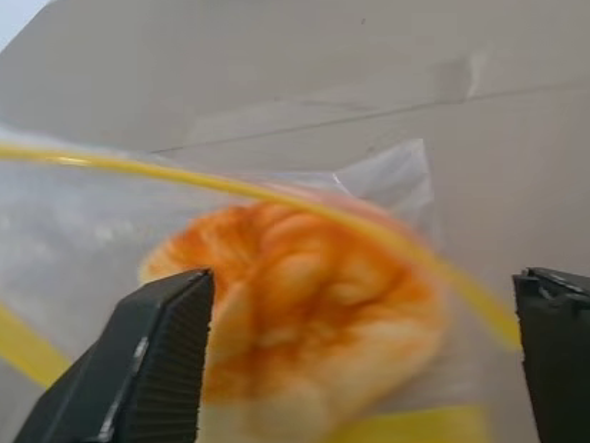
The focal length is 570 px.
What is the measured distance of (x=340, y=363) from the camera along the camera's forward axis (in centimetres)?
12.5

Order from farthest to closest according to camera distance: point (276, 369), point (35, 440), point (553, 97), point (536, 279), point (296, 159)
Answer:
point (296, 159) → point (553, 97) → point (276, 369) → point (536, 279) → point (35, 440)

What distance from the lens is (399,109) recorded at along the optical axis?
26.3 centimetres

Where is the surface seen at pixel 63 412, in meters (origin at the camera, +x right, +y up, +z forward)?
(-0.026, -0.021, 0.062)

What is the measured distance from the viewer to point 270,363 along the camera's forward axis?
115 millimetres

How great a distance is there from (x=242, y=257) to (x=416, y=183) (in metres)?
0.116

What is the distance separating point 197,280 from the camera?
0.094m

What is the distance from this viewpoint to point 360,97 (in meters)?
0.286

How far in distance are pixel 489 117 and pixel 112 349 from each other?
19.7 cm

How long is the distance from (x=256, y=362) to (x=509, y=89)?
17.6 centimetres

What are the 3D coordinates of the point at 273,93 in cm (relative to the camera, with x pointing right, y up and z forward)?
(-1.2, 7.5, 33.3)

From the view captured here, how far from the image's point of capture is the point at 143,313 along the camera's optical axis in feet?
0.254

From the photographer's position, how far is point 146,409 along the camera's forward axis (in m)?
0.066

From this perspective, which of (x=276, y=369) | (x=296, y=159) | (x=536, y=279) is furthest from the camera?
(x=296, y=159)

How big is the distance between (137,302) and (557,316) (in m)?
0.062

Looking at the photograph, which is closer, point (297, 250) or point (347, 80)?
point (297, 250)

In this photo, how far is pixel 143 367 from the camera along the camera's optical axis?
6.7cm

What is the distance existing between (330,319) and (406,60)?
203 mm

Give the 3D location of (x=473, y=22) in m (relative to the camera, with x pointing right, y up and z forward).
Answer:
(0.089, 0.099, 0.280)

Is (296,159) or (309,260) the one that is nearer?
(309,260)

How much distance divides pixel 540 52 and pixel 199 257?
0.185 m

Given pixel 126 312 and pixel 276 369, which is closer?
pixel 126 312

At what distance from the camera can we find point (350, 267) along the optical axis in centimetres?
12.3
